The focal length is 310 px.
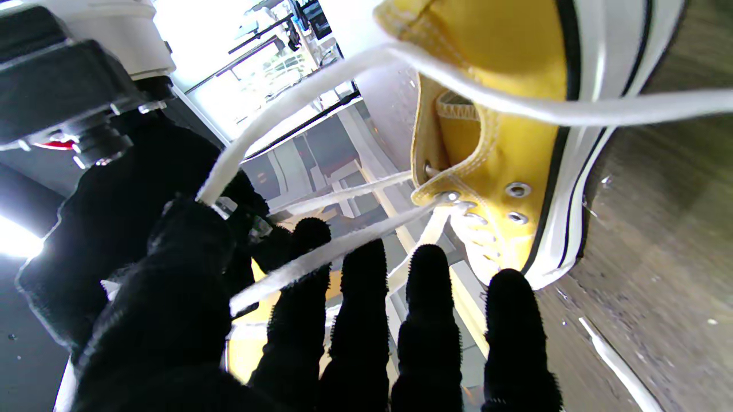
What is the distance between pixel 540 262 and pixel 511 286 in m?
0.07

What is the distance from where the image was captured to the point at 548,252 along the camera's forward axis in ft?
0.51

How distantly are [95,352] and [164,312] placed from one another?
11mm

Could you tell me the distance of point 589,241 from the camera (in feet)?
0.55

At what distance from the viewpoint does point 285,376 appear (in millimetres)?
88

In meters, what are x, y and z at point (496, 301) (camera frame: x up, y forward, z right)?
(-0.027, 0.105, 0.048)

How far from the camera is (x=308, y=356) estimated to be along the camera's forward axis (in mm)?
95

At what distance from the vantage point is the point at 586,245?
174mm

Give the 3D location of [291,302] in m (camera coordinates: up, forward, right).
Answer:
(-0.026, 0.101, -0.021)

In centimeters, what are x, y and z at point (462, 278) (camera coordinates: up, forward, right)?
(-10.6, 57.9, 19.9)

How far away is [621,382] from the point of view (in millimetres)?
210

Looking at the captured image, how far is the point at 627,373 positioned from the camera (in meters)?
0.19

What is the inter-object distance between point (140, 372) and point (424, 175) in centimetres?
11.5

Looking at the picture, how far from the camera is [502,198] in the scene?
0.407 feet

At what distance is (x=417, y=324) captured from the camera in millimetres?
105
